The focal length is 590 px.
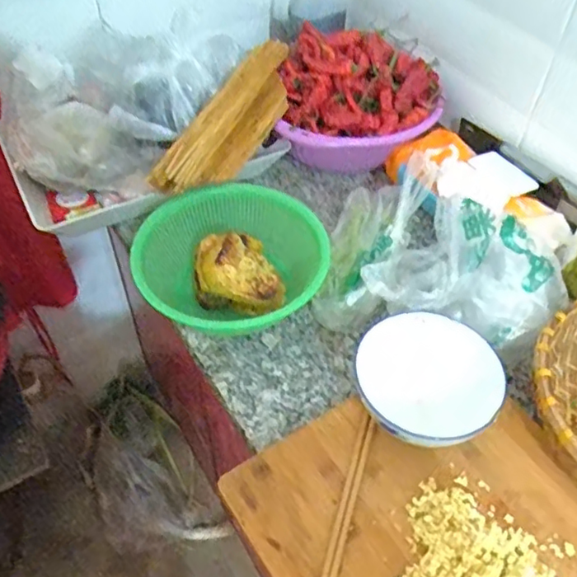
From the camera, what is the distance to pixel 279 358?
0.702 metres

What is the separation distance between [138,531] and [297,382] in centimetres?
71.6

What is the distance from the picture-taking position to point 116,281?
1.244 metres

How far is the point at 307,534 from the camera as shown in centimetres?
55.6

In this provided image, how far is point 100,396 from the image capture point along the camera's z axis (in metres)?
1.429

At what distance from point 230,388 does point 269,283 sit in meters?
0.134

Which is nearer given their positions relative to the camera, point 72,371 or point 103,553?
point 103,553

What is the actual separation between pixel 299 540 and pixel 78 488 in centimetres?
80.2

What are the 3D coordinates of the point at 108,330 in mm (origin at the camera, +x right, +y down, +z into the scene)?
(-408, 94, 1341)

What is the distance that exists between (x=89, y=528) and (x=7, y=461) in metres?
0.425

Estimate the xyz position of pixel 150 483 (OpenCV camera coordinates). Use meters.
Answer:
(-0.289, 0.408, 1.238)

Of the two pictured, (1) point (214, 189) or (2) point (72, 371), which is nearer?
(1) point (214, 189)

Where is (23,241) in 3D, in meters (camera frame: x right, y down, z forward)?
(-0.395, -0.069, 0.881)

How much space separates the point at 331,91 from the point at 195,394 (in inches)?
31.73

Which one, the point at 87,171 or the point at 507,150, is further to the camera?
the point at 507,150

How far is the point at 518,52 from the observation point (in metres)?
0.820

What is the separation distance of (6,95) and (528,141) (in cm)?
73.8

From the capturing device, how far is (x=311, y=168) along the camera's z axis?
2.894 feet

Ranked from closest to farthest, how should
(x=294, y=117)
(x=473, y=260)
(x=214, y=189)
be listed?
(x=473, y=260) → (x=214, y=189) → (x=294, y=117)

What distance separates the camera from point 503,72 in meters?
0.859

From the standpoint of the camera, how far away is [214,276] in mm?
661

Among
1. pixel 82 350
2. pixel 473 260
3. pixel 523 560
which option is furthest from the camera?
pixel 82 350

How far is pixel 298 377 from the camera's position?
0.687 m
